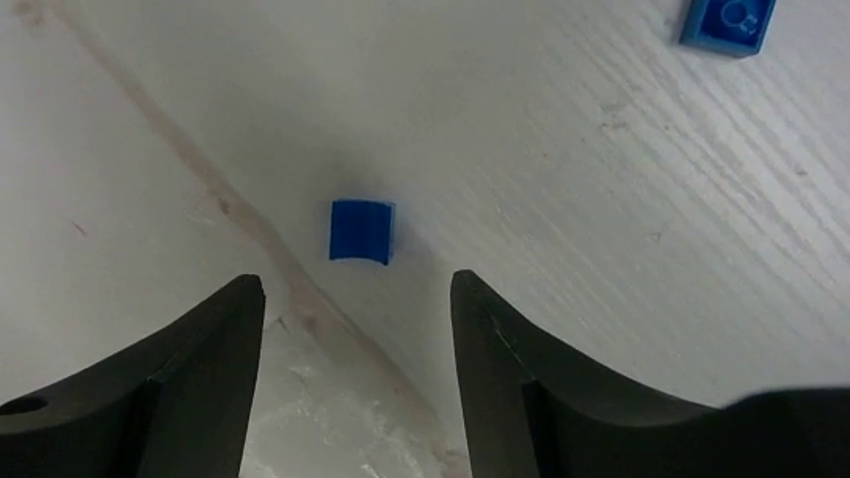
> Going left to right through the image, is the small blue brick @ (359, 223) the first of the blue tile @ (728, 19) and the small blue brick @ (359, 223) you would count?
yes
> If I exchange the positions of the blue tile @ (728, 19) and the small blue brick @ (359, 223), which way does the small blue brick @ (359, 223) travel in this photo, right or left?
right
